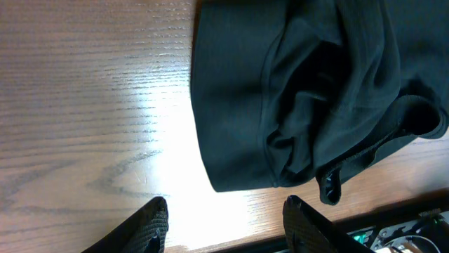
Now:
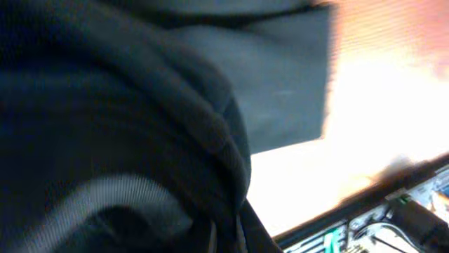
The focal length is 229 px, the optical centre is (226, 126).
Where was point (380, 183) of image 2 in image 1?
[418, 197]
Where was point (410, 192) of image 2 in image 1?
[444, 215]
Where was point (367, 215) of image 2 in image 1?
[398, 227]
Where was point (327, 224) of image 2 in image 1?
[358, 227]
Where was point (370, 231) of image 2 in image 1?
[394, 242]
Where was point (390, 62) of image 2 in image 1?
out of view
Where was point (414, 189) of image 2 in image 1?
[448, 211]
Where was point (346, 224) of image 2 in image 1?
[375, 230]
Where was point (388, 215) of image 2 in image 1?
[418, 231]
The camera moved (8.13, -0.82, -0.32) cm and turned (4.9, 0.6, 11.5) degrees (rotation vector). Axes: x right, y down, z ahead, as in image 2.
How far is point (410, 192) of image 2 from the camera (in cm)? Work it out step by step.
Same point in image 1: (444, 215)
Lens distortion: small
With the camera's turn undone = (444, 215) rotated by (-4.9, -0.6, -11.5) degrees = (461, 190)
Shift in x = 461 - 410 = 51 px
Pixels from centre = 461 - 226 = 235 px
Depth = (focal length * move right - pixels from centre * move ahead) / shift = (229 * 8.13 - 235 * (-0.32)) / 51 = (1861.77 - (-75.2)) / 51 = 1936.97 / 51 = 38.0 cm
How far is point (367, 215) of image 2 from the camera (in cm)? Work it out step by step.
Same point in image 1: (398, 227)
Lens distortion: small
With the camera's turn undone = (398, 227) rotated by (-4.9, -0.6, -11.5) degrees = (419, 212)
Shift in x = 419 - 367 = 52 px
Pixels from centre = 419 - 226 = 193 px
Depth = (focal length * move right - pixels from centre * move ahead) / shift = (229 * 8.13 - 193 * (-0.32)) / 52 = (1861.77 - (-61.76)) / 52 = 1923.53 / 52 = 37.0 cm
